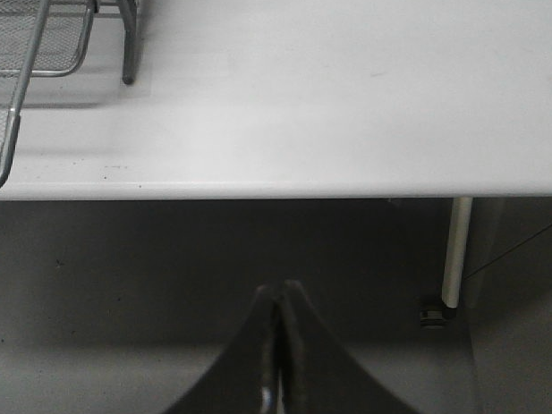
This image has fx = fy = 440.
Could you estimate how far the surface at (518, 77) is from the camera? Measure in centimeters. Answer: 43.4 centimeters
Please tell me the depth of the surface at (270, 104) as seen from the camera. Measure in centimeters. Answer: 41.9 centimeters
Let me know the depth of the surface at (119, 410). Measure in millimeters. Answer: 999 millimeters
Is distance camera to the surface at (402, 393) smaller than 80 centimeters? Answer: No
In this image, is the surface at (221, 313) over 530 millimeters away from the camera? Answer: Yes
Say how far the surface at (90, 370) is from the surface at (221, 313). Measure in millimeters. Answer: 321 millimeters
